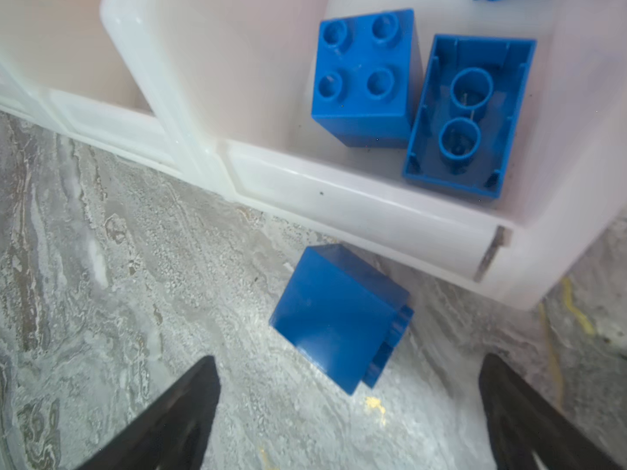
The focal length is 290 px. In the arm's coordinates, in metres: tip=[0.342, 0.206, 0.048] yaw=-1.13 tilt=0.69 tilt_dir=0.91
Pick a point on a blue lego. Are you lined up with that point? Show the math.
Blue lego: pixel (342, 315)
Spot straight below the gripper: (346, 368)
Gap right in the image: about -0.002 m
Gap up in the image: about 0.015 m
Image right, in the arm's axes = (cos(yaw), sin(yaw)) = (cos(-1.13), sin(-1.13)) = (0.427, -0.904)
Image up, in the arm's axes = (-sin(yaw), cos(yaw)) = (0.904, 0.427)
Move = gap right * image right + gap up * image up = -0.002 * (0.427, -0.904) + 0.015 * (0.904, 0.427) = (0.013, 0.008) m
Target = tip + move = (0.342, 0.206) + (0.013, 0.008) = (0.355, 0.214) m
Length of the move = sqrt(0.013^2 + 0.008^2) = 0.015 m
Lined up (within 0.02 m)? 0.015 < 0.02, so yes
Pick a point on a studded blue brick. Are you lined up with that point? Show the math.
Studded blue brick: pixel (368, 66)
Spot straight below the gripper: (346, 368)
Gap right in the image: about 0.013 m
Gap up in the image: about 0.090 m
Image right, in the arm's axes = (cos(yaw), sin(yaw)) = (cos(-1.13), sin(-1.13)) = (0.427, -0.904)
Image up, in the arm's axes = (-sin(yaw), cos(yaw)) = (0.904, 0.427)
Move = gap right * image right + gap up * image up = 0.013 * (0.427, -0.904) + 0.090 * (0.904, 0.427) = (0.087, 0.027) m
Target = tip + move = (0.342, 0.206) + (0.087, 0.027) = (0.429, 0.233) m
Length of the move = sqrt(0.087^2 + 0.027^2) = 0.091 m
Lined up (within 0.02 m)? 0.091 >= 0.02, so no
